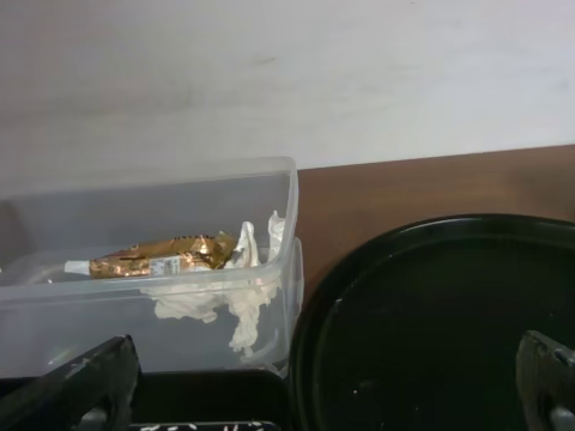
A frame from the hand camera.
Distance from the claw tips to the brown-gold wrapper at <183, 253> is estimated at 320 mm.
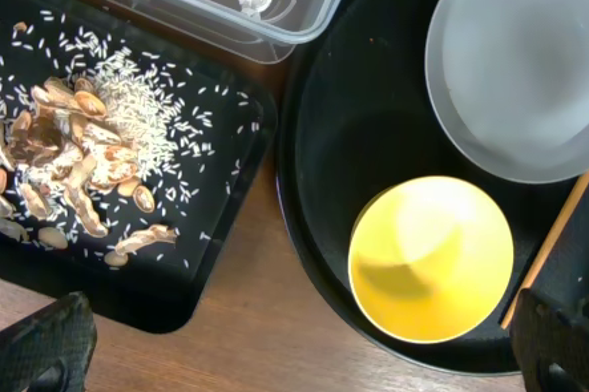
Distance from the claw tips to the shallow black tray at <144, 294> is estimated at 268 mm.
